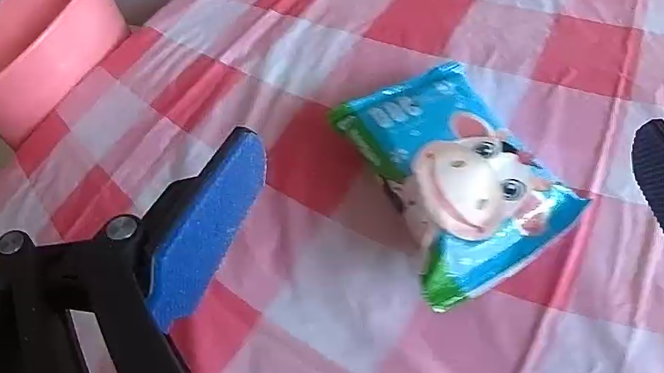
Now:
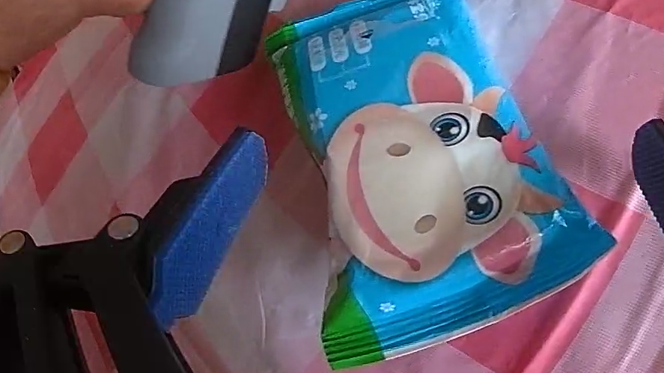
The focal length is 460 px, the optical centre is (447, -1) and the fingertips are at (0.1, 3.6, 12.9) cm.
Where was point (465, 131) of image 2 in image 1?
[494, 150]
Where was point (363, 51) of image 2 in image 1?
[415, 114]
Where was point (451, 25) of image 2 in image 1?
[467, 96]
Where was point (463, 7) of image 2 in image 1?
[470, 87]
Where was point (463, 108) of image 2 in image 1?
[490, 139]
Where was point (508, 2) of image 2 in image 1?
[492, 85]
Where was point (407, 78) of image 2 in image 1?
[450, 126]
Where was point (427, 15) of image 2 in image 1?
[450, 91]
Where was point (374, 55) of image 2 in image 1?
[424, 115]
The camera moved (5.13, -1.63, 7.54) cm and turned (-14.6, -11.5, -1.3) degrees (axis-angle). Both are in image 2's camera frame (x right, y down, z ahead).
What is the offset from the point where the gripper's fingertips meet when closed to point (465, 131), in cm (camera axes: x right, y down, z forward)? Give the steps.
In image 1: (494, 150)
Lens distortion: small
With the camera's turn undone = (494, 150) rotated by (14.6, 11.5, 1.3) degrees = (584, 33)
Disparity in x = 584 − 465 = 119 px
Pixels from centre = 584 − 447 = 137 px
Depth = (focal length × move right − pixels from centre × move ahead) ÷ disparity = (460 × 5.13 − 137 × 7.54) ÷ 119 = (2359.8 − 1032.98) ÷ 119 = 1326.82 ÷ 119 = 11.1 cm
Right of the camera = (x − centre x) × depth ÷ focal length = (465 − 447) × 11.1 ÷ 460 = 0.4 cm
Down from the camera = (y − centre y) × depth ÷ focal length = (131 − (-1)) × 11.1 ÷ 460 = 3.2 cm
Offset = (right, down, depth) − fingertips = (0.4, 3.2, 11.1) − (0.1, 3.6, 12.9) = (0.3, -0.4, -1.8) cm
Is that point where the fingertips would close? yes
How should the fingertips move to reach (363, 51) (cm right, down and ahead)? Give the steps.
In image 1: (415, 114)
Lens distortion: small
With the camera's turn undone = (415, 114) rotated by (14.6, 11.5, 1.3) degrees = (507, -5)
Disparity in x = 507 − 363 = 144 px
Pixels from centre = 507 − 447 = 60 px
Depth = (focal length × move right − pixels from centre × move ahead) ÷ disparity = (460 × 5.13 − 60 × 7.54) ÷ 144 = (2359.8 − 452.4) ÷ 144 = 1907.4 ÷ 144 = 13.2 cm
Right of the camera = (x − centre x) × depth ÷ focal length = (363 − 447) × 13.2 ÷ 460 = -2.4 cm
Down from the camera = (y − centre y) × depth ÷ focal length = (51 − (-1)) × 13.2 ÷ 460 = 1.5 cm
Offset = (right, down, depth) − fingertips = (-2.4, 1.5, 13.2) − (0.1, 3.6, 12.9) = (-2.5, -2.1, 0.3) cm
Is that point where the fingertips would close? no
